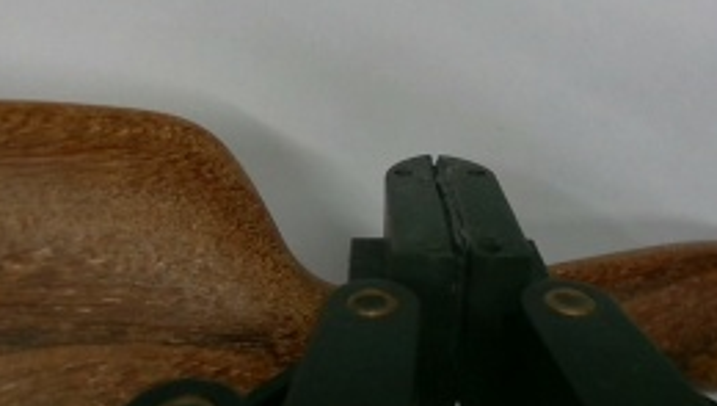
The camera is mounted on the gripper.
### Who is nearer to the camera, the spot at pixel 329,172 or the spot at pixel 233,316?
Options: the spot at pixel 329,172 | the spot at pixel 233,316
the spot at pixel 233,316

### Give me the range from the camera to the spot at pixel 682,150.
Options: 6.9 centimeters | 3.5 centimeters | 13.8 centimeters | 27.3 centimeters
13.8 centimeters

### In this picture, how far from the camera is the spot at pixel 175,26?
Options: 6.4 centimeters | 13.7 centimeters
13.7 centimeters

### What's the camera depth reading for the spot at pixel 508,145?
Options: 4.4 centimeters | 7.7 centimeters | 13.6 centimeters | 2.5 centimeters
13.6 centimeters

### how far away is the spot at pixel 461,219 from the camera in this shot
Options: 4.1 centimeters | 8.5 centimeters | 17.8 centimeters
8.5 centimeters

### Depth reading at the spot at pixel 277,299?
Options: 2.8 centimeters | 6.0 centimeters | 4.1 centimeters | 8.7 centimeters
8.7 centimeters

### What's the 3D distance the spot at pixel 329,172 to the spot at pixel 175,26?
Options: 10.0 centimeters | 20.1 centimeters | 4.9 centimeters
4.9 centimeters

